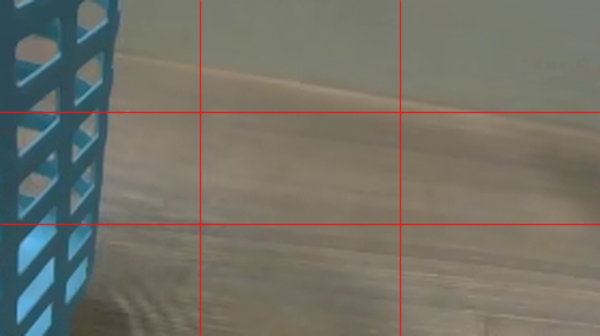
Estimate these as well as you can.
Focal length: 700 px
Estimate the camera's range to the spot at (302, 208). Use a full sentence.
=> From the lens, the spot at (302, 208) is about 18 in away.
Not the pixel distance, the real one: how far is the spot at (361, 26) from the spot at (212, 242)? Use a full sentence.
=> The direct distance between the spot at (361, 26) and the spot at (212, 242) works out to 11 in.
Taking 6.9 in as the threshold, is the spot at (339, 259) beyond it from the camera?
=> Yes
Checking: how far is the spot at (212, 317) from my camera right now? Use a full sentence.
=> The distance between the lens and the spot at (212, 317) is 14 in.
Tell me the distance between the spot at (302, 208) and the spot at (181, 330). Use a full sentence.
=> Between the spot at (302, 208) and the spot at (181, 330), the distance is 5 in.
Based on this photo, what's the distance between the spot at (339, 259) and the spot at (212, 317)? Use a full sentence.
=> Measured point to point, the spot at (339, 259) and the spot at (212, 317) are 3 in apart.
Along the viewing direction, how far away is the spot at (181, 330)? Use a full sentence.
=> The range from the camera to the spot at (181, 330) is 14 in.
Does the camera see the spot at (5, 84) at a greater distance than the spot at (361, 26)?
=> No
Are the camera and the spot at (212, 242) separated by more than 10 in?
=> Yes
